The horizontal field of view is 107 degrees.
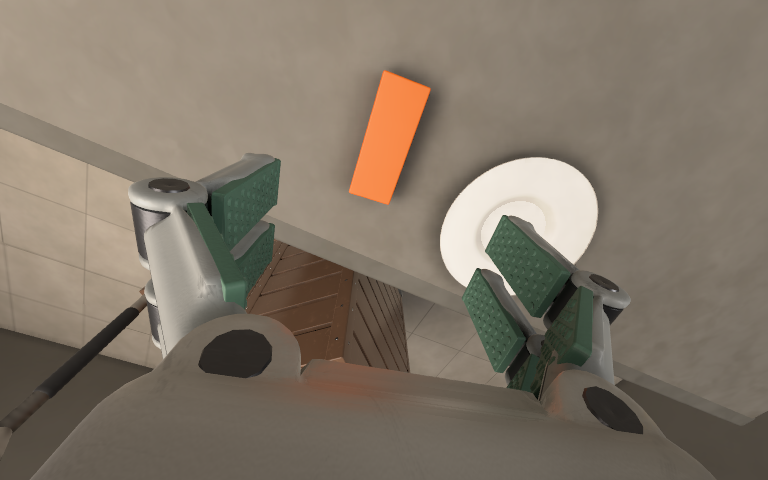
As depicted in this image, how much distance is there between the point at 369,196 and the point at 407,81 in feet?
0.407

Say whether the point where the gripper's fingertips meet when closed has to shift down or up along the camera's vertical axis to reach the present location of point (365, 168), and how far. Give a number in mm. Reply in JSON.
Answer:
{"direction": "up", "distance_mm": 81}

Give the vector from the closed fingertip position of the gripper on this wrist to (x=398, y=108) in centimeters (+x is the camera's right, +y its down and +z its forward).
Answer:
(1.5, -13.5, 15.9)

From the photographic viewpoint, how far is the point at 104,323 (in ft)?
4.928

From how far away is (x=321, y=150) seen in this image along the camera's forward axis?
13.04 inches

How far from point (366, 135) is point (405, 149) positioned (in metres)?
0.044

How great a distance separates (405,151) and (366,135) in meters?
0.045

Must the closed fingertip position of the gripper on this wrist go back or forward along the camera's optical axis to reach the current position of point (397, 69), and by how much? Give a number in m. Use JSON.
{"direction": "forward", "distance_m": 0.165}

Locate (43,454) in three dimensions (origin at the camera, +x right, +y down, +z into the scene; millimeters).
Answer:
(-1472, 927, 1228)

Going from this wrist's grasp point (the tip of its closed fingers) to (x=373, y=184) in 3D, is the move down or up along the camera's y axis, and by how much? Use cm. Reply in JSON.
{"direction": "up", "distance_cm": 6.5}

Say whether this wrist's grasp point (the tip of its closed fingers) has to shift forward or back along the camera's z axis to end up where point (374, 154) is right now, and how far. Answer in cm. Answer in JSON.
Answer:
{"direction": "forward", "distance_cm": 18.0}

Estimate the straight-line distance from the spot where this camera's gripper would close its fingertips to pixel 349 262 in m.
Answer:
0.282

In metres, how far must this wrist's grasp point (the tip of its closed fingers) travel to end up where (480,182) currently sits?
0.245

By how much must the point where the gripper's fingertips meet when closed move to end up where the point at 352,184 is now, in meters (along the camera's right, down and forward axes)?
(-0.036, -0.065, 0.195)

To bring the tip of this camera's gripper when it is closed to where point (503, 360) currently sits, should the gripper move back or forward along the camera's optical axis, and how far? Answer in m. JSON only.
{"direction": "back", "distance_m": 0.020}

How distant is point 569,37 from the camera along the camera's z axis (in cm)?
28.4

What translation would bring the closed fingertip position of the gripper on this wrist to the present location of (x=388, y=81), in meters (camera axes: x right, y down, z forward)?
(0.005, -0.156, 0.147)

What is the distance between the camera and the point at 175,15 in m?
0.270

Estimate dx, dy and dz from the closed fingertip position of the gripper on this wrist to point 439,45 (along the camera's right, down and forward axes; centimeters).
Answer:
(5.6, -19.7, 15.6)

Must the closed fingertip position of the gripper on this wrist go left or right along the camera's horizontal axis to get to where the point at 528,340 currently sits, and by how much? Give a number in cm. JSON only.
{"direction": "right", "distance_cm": 5.3}
